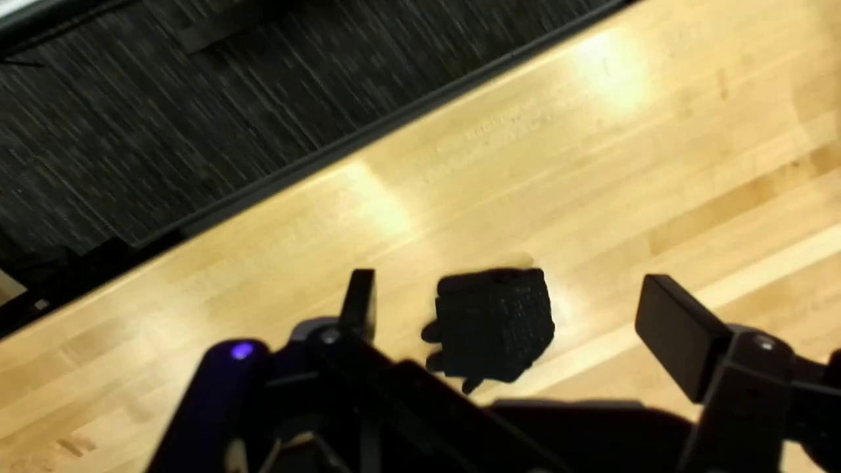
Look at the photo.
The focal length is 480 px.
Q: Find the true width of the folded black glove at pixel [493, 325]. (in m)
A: 0.117 meters
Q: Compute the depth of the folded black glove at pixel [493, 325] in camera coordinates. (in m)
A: 0.417 meters
